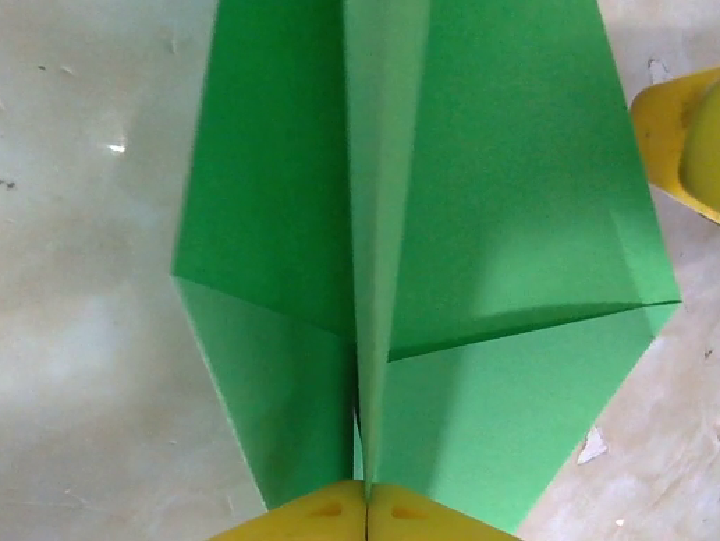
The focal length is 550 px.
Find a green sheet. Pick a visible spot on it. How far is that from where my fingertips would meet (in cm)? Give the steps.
Where the fingertips would meet: pixel (367, 511), depth ≈ 9.4 cm
Green sheet: pixel (419, 250), depth ≈ 8.8 cm
Ahead = object depth - fingertip depth = 8.8 - 9.4 = -0.6 cm
Right of the fingertips ≈ 0.8 cm
Down from the fingertips ≈ -4.4 cm
Total distance = sqrt(ahead^2 + right^2 + down^2) = sqrt((-0.6)^2 + 0.8^2 + (-4.4)^2) = 4.5 cm
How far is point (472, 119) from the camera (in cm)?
8.4
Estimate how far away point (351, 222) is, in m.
0.081
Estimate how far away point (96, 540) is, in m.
0.101
